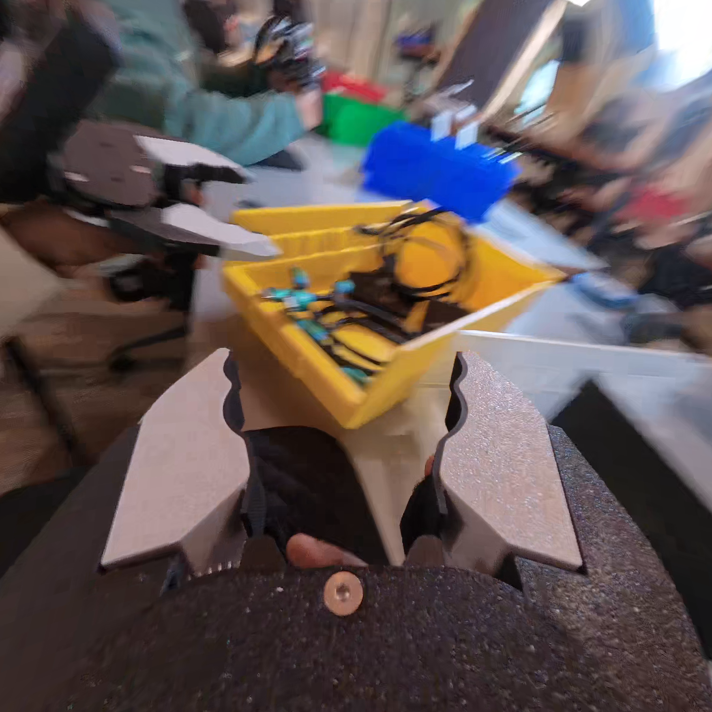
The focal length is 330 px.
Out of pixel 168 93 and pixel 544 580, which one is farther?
pixel 168 93

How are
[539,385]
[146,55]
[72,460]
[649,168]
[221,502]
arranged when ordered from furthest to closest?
[72,460] > [649,168] > [146,55] > [539,385] > [221,502]

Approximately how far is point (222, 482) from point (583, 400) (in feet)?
0.99

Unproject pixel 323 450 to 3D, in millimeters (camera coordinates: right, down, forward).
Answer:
(-24, 70, 234)

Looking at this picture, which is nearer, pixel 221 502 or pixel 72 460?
pixel 221 502

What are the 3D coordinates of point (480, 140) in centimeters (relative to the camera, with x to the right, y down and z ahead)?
(97.5, -167.3, 266.3)

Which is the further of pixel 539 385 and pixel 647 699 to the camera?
pixel 539 385

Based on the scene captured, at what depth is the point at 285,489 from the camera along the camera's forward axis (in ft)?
0.67

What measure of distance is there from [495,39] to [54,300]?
5.526 ft

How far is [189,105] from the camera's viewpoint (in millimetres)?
501

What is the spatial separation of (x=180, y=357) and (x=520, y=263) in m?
1.20

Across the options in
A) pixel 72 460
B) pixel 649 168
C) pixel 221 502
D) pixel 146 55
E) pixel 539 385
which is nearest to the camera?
pixel 221 502

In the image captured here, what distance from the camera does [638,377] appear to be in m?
0.31

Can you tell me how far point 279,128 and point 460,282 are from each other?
45.7 cm

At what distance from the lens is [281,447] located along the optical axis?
0.741ft

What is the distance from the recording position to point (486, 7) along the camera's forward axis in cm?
86.6

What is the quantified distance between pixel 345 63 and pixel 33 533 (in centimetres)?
621.8

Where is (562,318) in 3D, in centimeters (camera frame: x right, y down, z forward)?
(33.6, -5.8, 54.4)

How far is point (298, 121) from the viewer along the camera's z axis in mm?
633

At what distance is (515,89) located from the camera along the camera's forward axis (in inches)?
120.18

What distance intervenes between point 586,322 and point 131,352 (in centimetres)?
135.3

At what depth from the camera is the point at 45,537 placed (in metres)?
0.06

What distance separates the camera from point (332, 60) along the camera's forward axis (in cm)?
474.3
